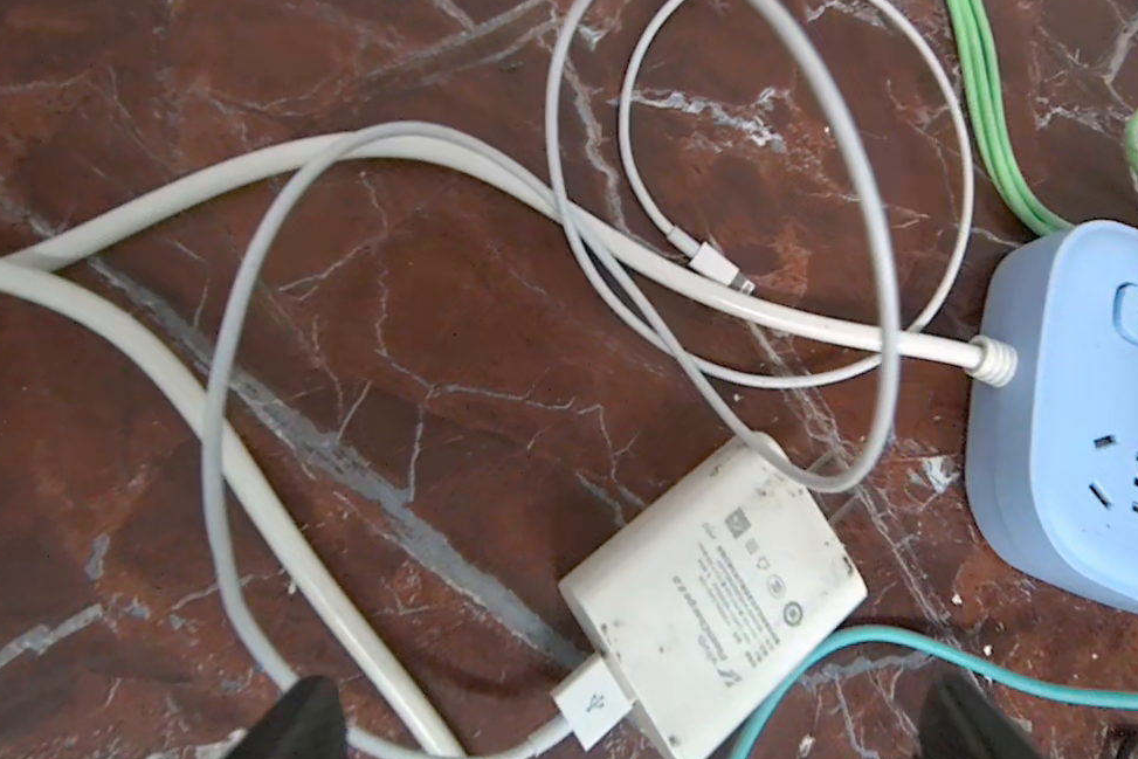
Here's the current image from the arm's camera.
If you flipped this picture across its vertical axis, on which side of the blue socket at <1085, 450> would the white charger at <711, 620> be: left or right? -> right
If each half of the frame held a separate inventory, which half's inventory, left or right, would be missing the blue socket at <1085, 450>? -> left
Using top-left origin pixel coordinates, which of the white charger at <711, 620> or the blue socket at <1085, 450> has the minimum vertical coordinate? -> the blue socket
